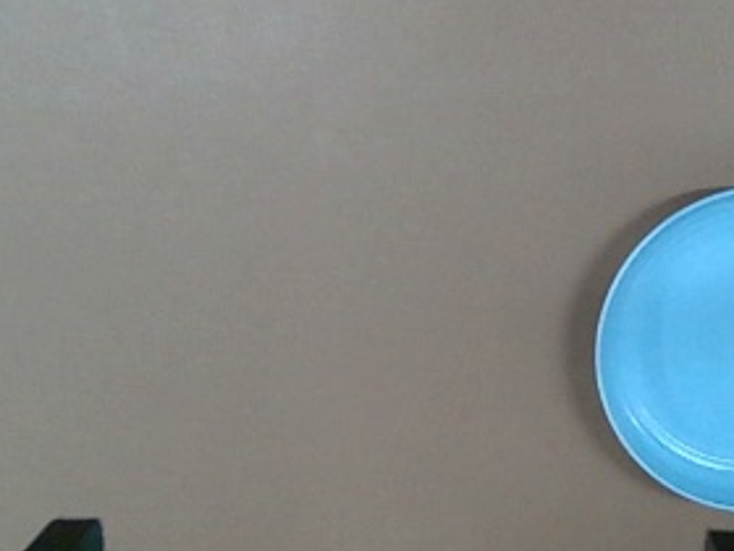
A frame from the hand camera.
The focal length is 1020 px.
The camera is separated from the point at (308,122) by 604 millimetres.
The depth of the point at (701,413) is 612 millimetres.
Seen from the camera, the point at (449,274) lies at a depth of 615 millimetres.
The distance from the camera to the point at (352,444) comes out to 645 millimetres.
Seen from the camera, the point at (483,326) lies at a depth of 620 millimetres.
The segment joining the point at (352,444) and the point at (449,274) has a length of 124 millimetres.
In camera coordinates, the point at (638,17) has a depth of 570 millimetres.
